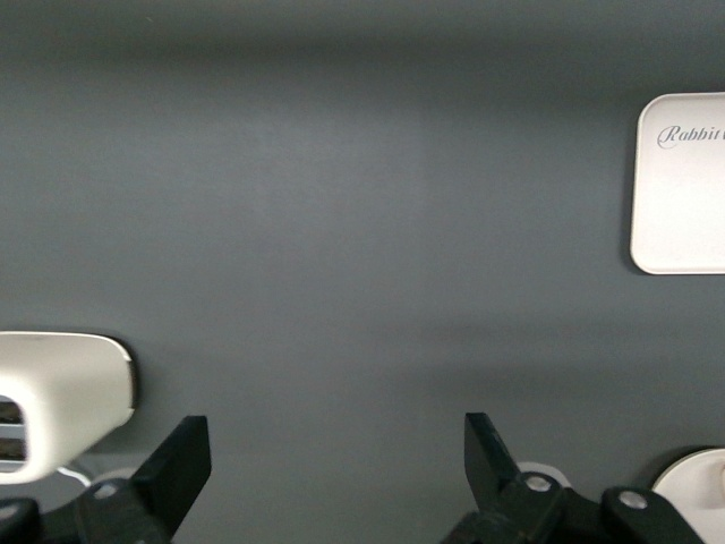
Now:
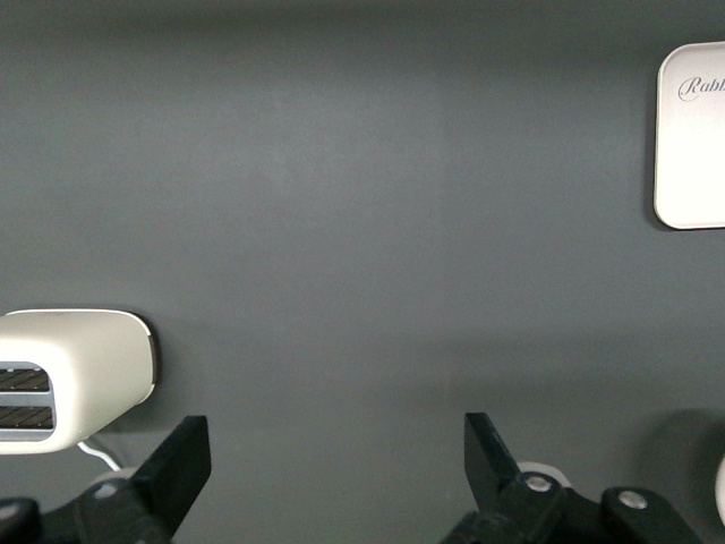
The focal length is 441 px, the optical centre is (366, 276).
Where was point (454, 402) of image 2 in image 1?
[428, 435]
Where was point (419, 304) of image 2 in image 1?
[396, 338]
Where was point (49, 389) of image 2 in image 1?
[20, 419]
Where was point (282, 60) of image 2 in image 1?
[266, 93]
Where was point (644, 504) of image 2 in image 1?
on the gripper
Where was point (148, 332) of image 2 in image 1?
[127, 357]
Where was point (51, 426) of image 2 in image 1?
[22, 457]
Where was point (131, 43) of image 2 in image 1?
[117, 70]
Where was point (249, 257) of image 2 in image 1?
[229, 287]
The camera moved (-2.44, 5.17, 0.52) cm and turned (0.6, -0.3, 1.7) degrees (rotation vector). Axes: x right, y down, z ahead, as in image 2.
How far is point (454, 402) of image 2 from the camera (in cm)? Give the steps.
In image 1: (428, 435)
Lens distortion: small
Corrected for the turn = (428, 435) rotated by (-0.6, 0.3, -1.7) degrees = (435, 438)
Parallax in y = 438 − 402 = 36 px
Pixels from centre = 438 − 276 = 162 px
Depth = (focal length × move down − pixels from centre × move ahead) / parallax = (441 × 5.17 − 162 × 0.52) / 36 = (2279.97 − 84.24) / 36 = 2195.73 / 36 = 61.0 cm
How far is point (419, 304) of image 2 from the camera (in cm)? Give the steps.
In image 1: (396, 338)
Lens distortion: small
Corrected for the turn = (396, 338) rotated by (-0.6, 0.3, -1.7) degrees = (400, 342)
Parallax in y = 342 − 304 = 38 px
Pixels from centre = 342 − 276 = 66 px
Depth = (focal length × move down − pixels from centre × move ahead) / parallax = (441 × 5.17 − 66 × 0.52) / 38 = (2279.97 − 34.32) / 38 = 2245.65 / 38 = 59.1 cm
